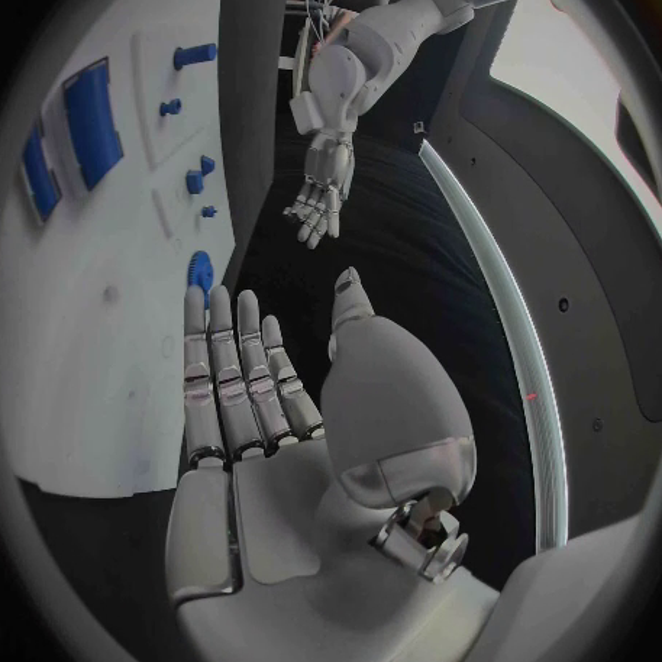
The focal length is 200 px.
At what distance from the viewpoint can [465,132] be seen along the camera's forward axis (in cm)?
127.0

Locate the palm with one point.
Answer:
[274, 520]

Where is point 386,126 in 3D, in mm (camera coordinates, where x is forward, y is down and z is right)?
(1976, -2162, 728)

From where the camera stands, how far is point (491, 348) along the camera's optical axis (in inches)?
38.61

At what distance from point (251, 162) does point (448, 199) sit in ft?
6.900

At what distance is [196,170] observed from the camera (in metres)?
0.187

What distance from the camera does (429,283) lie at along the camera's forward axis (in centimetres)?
109.7

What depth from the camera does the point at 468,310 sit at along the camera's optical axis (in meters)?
1.070

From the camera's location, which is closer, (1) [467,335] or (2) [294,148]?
(1) [467,335]

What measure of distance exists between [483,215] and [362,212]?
108.5 cm

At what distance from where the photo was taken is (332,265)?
38.96 inches

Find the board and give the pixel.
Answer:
(93, 338)

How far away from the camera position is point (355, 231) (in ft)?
3.799

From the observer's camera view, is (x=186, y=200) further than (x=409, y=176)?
No

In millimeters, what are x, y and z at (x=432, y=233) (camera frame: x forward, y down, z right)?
(1355, -614, 806)

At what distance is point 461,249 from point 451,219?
0.375 metres

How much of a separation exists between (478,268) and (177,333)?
1.819m

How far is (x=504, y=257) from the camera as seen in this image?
1062 mm
